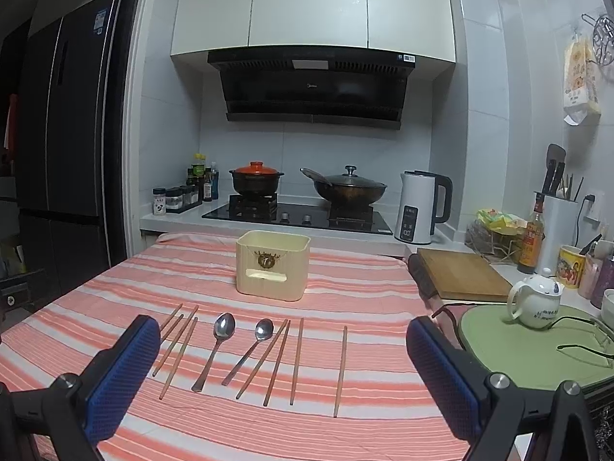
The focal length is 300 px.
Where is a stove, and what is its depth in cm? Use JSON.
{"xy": [253, 210], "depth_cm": 130.0}
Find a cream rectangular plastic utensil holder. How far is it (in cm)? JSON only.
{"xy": [272, 261], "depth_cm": 66.8}
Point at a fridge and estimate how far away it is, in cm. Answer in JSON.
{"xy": [58, 153], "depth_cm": 111.1}
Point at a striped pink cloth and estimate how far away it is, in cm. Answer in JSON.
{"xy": [209, 457], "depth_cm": 26.8}
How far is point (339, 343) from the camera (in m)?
0.52
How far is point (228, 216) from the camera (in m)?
1.22
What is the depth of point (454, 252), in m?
0.81
